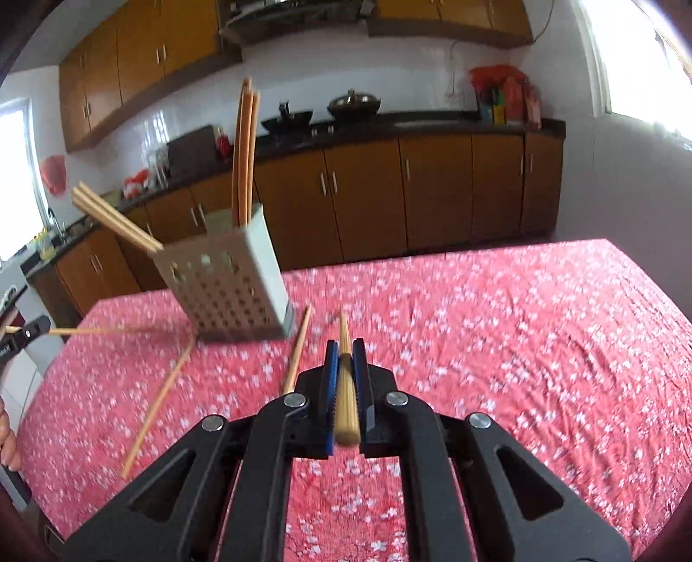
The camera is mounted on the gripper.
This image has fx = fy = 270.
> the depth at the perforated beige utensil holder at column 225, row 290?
The perforated beige utensil holder at column 225, row 290 sits 0.258 m from the camera.
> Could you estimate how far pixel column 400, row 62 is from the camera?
Pixel column 400, row 62 lies at roughly 1.336 m from the camera.
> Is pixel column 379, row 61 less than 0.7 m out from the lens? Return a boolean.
false
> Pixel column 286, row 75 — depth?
Pixel column 286, row 75 is at a depth of 1.367 m.
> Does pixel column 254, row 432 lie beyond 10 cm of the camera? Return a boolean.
false
